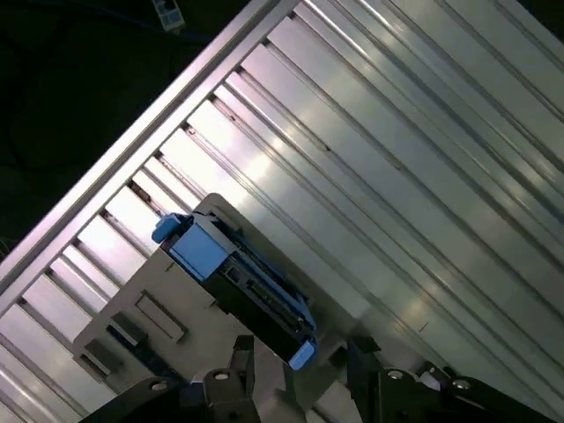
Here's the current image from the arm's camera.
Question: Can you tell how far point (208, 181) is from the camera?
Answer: 35.5 cm.

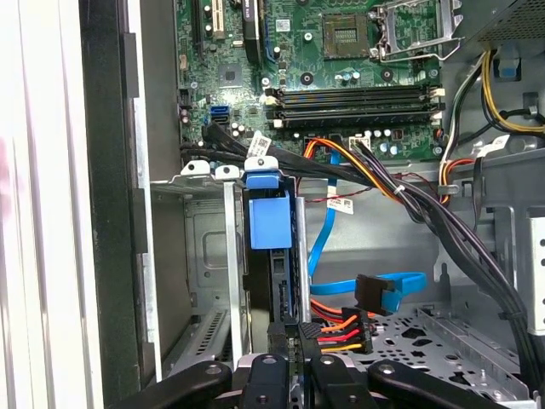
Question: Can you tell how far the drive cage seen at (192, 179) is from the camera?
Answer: 18.5 cm.

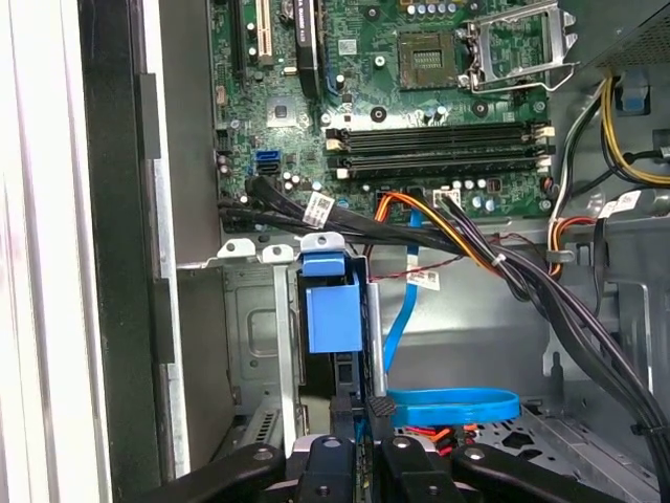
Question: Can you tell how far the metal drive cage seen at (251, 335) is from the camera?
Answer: 31.9 cm.

